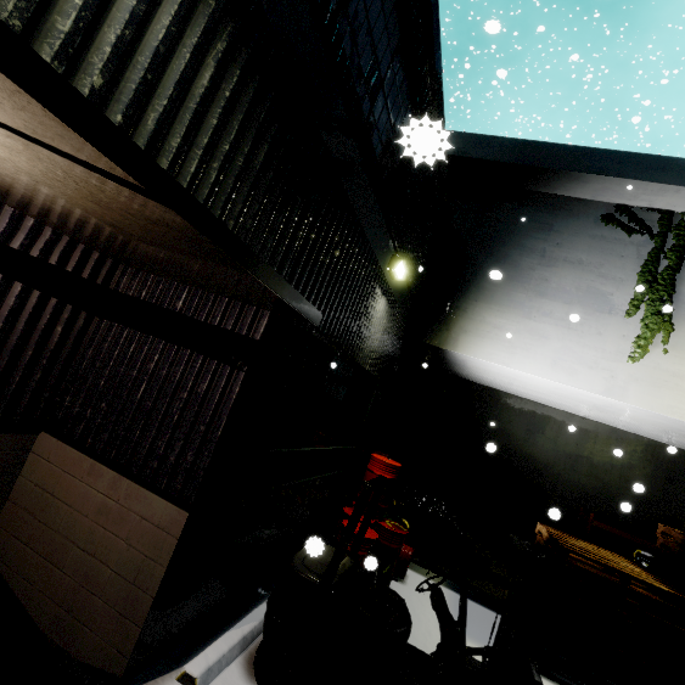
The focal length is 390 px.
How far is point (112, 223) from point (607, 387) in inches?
402

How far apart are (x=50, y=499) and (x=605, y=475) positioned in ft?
45.5

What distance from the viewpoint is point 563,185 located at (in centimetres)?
997

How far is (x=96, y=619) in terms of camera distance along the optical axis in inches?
135

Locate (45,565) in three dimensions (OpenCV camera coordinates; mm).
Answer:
(-2761, 2079, 3722)

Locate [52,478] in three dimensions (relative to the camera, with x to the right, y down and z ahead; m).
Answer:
(-2.85, 1.35, 3.94)

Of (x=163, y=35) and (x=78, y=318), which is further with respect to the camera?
(x=78, y=318)

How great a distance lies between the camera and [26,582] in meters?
3.74

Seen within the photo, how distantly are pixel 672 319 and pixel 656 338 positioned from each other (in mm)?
571

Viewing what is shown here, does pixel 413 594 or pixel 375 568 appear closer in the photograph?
pixel 375 568

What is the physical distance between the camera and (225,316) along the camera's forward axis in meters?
3.81

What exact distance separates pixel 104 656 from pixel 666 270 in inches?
478

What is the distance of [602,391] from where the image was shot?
8.96 meters

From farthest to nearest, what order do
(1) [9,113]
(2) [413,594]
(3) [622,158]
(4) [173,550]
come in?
(3) [622,158], (2) [413,594], (4) [173,550], (1) [9,113]

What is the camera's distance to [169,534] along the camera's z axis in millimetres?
3434

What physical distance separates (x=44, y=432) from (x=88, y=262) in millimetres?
1810

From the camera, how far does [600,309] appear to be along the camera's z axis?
9.39 metres

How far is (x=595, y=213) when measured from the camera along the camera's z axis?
9.96m

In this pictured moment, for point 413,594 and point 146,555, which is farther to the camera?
point 413,594

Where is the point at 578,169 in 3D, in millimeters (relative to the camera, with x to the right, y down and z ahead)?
(5805, -4233, 9364)

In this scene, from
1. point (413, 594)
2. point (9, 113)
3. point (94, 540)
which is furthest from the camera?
point (413, 594)

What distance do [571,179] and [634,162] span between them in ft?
4.33

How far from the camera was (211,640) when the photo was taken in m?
4.25
